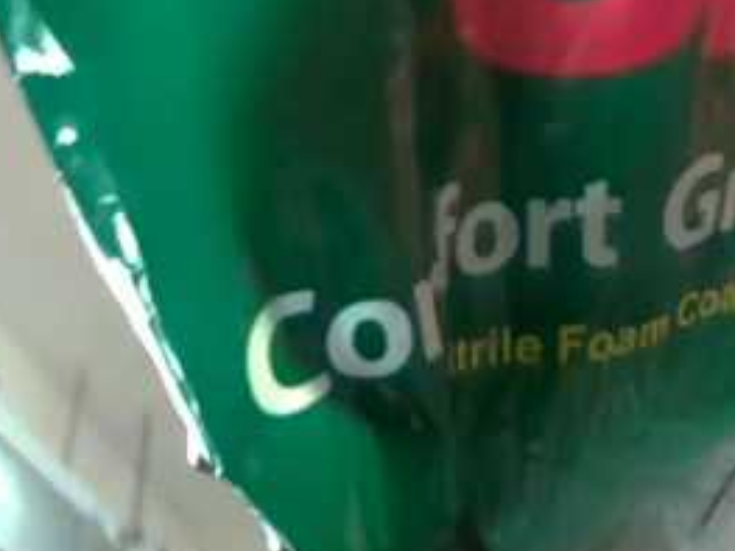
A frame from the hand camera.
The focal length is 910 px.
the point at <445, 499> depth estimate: 8 cm
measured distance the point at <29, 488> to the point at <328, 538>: 298 cm
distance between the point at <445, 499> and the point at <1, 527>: 283 cm
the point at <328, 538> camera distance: 8 cm
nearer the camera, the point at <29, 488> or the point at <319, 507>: The point at <319, 507>
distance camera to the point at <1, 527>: 263 cm
